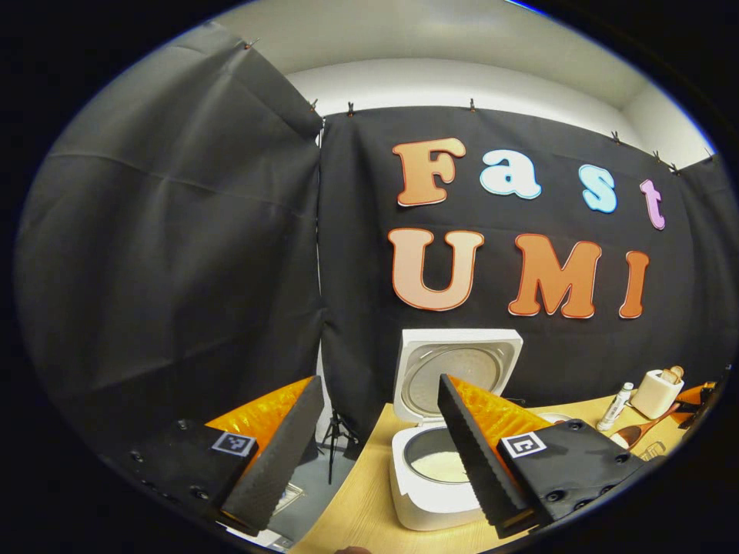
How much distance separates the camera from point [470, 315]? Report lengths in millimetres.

About 795 millimetres

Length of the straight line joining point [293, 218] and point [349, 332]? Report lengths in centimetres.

About 55.6 centimetres

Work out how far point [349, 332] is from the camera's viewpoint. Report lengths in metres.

About 0.988 metres

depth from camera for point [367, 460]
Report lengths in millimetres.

About 454 millimetres

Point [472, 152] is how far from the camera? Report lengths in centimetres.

About 78.4 centimetres

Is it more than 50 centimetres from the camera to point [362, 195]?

Yes

